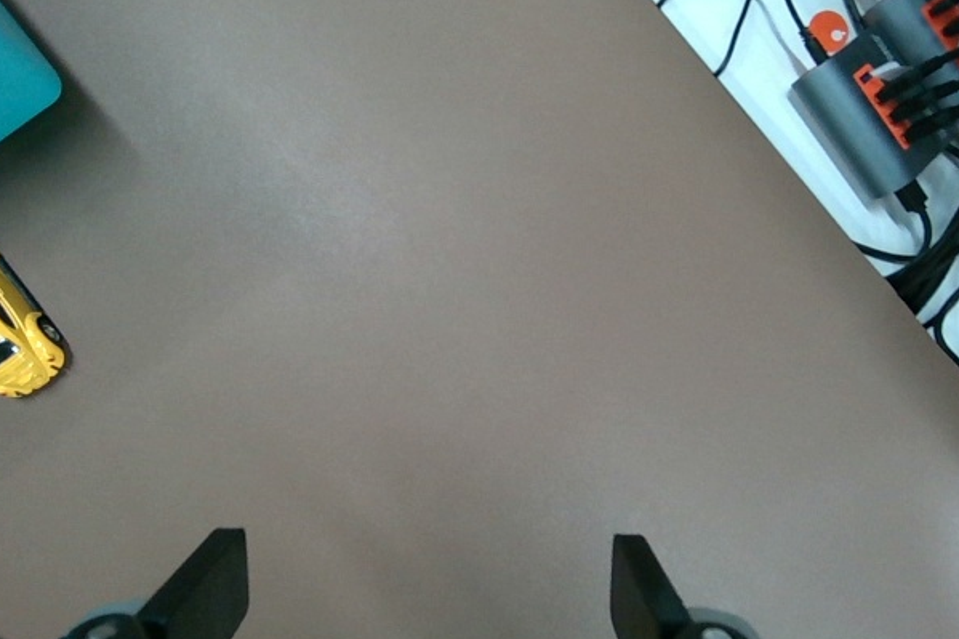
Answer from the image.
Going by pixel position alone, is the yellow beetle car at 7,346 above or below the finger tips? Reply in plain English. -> In the picture, the yellow beetle car at 7,346 is above the finger tips.
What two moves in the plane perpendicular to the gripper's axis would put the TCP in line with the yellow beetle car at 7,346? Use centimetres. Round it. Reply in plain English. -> In the tool frame, pointing the fingers straight at the yellow beetle car at 7,346 calls for a shift of 24 centimetres left and 4 centimetres up.
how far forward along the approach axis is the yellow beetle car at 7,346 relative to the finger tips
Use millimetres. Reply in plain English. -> In the gripper's forward direction, the gap from the tips to the yellow beetle car at 7,346 measures 177 millimetres.
